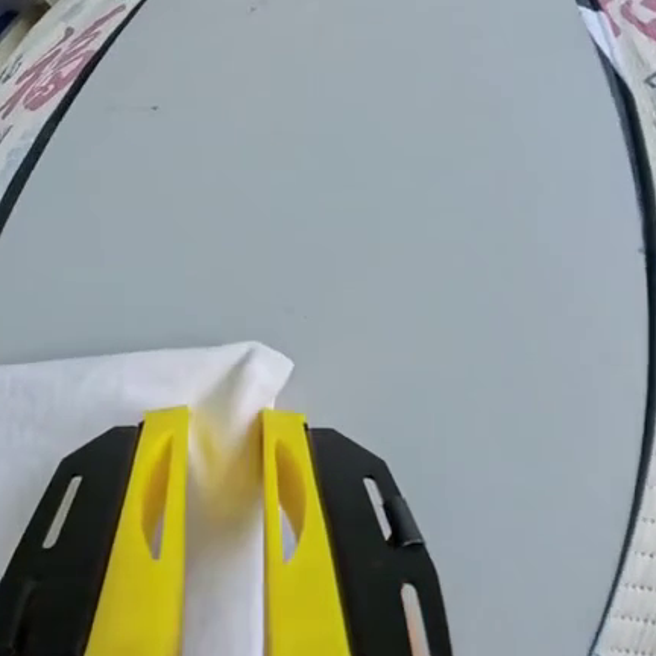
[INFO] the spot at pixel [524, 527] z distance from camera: 5 in
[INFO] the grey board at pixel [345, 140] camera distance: 9 in
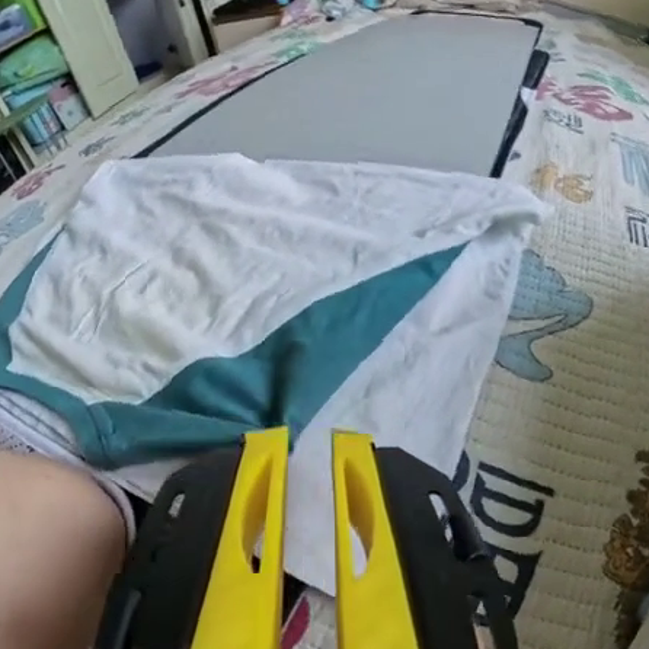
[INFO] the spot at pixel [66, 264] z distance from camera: 15 in
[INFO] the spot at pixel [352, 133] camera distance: 18 in
